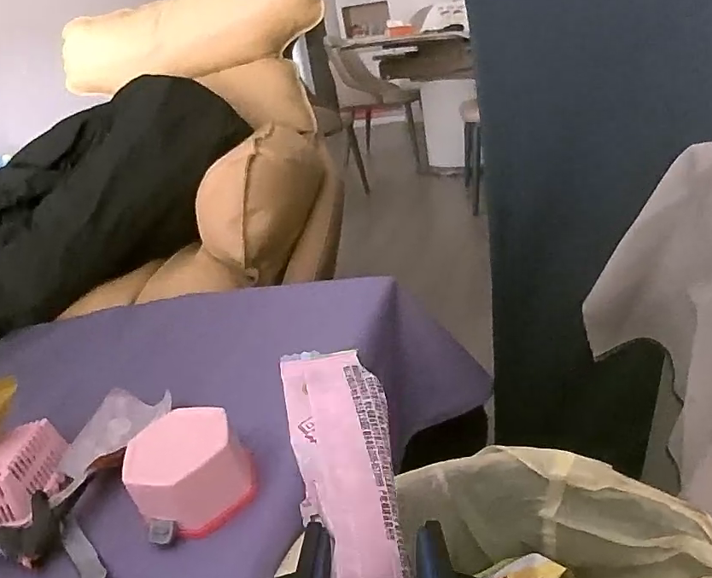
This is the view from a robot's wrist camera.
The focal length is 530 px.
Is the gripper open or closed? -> Partly open, around a pink wrapper
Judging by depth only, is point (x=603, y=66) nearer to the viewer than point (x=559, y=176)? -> Yes.
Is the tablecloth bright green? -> No, the tablecloth is purple.
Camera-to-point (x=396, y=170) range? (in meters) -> 3.185
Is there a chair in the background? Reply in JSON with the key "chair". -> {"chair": true}
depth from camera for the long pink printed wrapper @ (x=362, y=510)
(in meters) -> 0.109
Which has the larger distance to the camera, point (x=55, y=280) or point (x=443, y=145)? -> point (x=443, y=145)
